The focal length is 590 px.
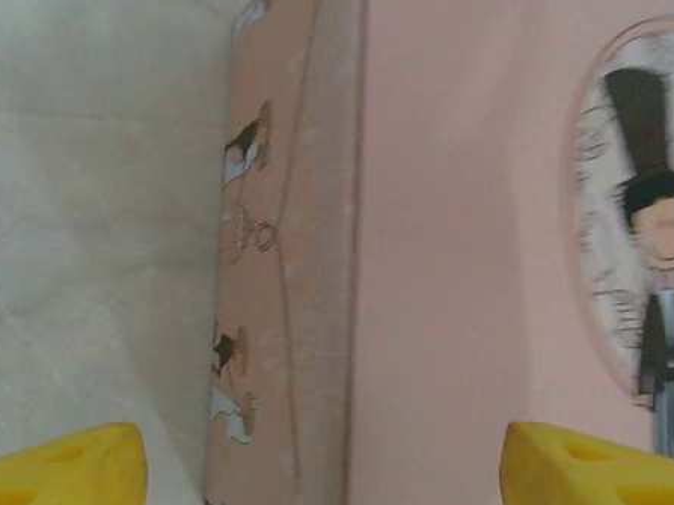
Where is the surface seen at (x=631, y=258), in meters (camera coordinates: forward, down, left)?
(0.154, 0.001, -0.075)

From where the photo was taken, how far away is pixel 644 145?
0.521ft

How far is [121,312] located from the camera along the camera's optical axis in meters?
0.172

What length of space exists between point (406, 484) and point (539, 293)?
5.2 centimetres

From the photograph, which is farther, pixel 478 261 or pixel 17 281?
pixel 17 281

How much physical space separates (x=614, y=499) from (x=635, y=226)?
104 mm

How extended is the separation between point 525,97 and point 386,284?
0.058m

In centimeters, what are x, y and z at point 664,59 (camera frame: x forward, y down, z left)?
(16.5, -5.4, -9.2)

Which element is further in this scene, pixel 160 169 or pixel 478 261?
pixel 160 169

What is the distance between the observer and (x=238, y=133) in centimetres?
17.7

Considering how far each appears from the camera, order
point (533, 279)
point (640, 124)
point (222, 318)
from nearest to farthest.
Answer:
point (533, 279), point (640, 124), point (222, 318)

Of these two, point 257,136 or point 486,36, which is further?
point 257,136

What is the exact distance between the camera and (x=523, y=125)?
138 mm

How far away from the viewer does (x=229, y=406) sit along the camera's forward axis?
0.167 m

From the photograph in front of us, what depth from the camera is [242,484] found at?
154mm

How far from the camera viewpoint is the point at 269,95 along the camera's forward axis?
0.156 meters

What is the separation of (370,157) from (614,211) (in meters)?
0.073

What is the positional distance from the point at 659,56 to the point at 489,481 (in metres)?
0.124

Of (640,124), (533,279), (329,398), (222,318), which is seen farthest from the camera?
(222,318)

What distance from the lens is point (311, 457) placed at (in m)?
0.121

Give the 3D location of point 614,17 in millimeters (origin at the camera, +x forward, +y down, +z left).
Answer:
(156, -62, -73)

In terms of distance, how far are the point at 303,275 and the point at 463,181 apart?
40 mm

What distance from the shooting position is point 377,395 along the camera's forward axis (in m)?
0.116
